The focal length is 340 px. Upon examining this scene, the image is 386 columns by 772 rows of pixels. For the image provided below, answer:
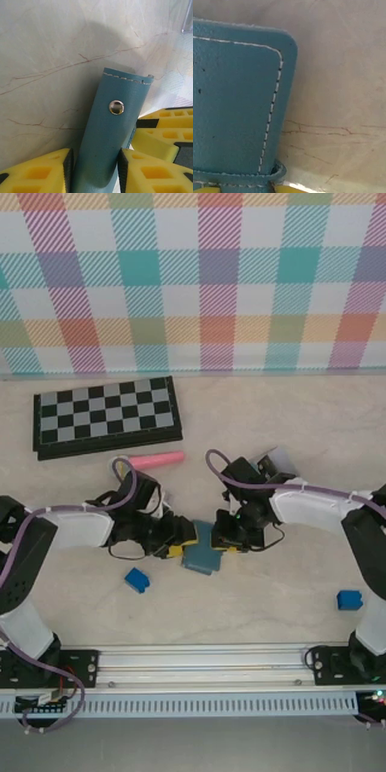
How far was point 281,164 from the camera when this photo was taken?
0.097m

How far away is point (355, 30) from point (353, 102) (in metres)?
0.018

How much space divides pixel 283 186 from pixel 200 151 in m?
0.023

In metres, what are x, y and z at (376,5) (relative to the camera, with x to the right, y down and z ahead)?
(0.017, -0.019, 0.070)

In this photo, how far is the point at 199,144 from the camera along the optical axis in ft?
0.273

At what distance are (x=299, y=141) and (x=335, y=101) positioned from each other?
1.7 centimetres

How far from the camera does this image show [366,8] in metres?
0.071

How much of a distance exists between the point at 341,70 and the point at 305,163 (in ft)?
0.104

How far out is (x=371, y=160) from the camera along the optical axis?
0.090 meters

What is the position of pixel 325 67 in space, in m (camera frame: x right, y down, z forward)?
(0.008, -0.007, 0.081)

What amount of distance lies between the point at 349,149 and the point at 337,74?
21 millimetres

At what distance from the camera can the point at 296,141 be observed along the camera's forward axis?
0.311 ft

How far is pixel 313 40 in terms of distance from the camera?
0.257 feet

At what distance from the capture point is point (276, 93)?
0.078m

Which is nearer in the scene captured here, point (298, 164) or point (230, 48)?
point (230, 48)

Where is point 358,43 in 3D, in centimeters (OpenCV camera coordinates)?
(1.5, -1.2, 7.6)

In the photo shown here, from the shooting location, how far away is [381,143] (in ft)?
0.284

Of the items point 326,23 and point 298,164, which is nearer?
point 326,23

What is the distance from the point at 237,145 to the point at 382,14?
0.046 metres

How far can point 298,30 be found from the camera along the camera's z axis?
7.8cm
